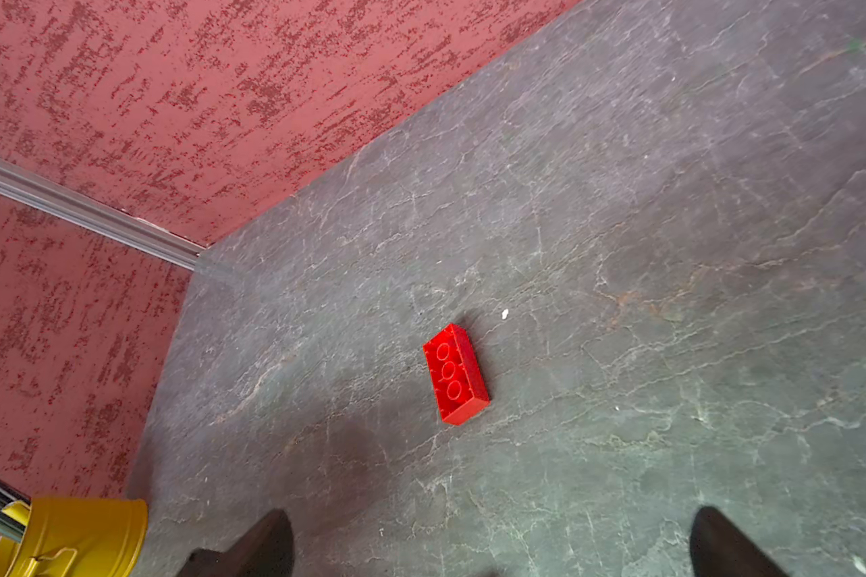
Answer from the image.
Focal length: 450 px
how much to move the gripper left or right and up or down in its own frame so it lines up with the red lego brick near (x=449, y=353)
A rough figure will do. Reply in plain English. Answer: It's 32 millimetres to the left and 114 millimetres down in the gripper's frame.
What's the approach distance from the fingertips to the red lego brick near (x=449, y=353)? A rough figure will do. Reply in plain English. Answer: Roughly 223 millimetres ahead of the tips.
